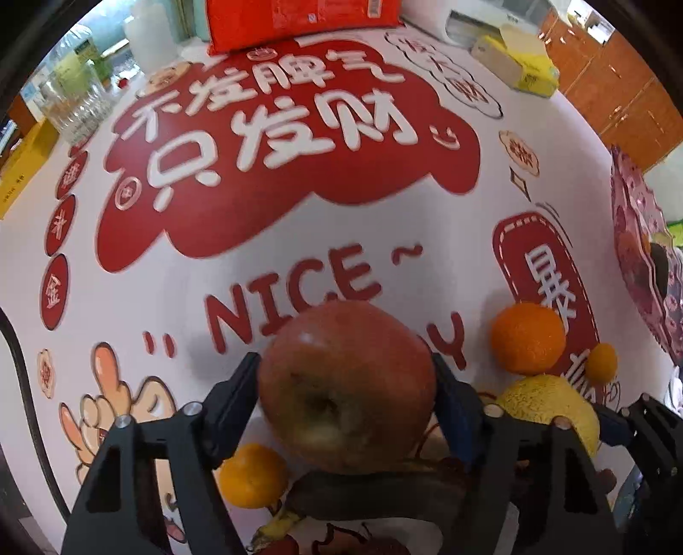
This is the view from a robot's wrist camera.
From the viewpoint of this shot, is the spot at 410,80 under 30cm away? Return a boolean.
true
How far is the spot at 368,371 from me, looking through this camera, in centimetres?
It's roughly 7.2cm from the lens.
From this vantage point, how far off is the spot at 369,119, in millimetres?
172mm, roughly.
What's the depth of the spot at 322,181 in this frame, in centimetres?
I'd say 15.2cm.
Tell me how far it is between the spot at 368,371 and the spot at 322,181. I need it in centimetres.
I'd say 12.2cm.
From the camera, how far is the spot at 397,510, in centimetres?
Close to 8.5cm.
